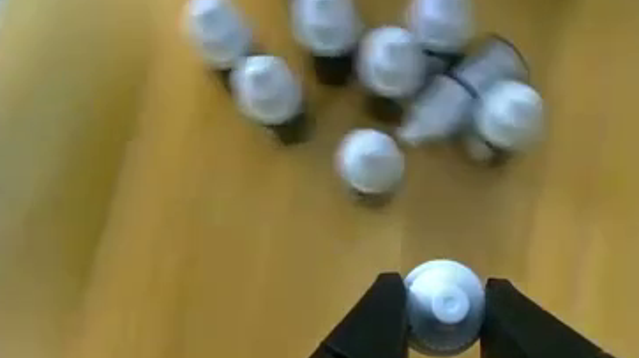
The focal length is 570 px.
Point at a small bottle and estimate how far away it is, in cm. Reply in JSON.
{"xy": [323, 13], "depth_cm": 17.0}
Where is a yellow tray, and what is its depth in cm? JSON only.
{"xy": [150, 249], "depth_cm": 19.7}
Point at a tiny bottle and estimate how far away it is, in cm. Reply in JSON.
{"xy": [390, 57], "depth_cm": 16.9}
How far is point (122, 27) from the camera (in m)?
0.211
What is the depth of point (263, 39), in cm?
21.2
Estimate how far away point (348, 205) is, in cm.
20.2
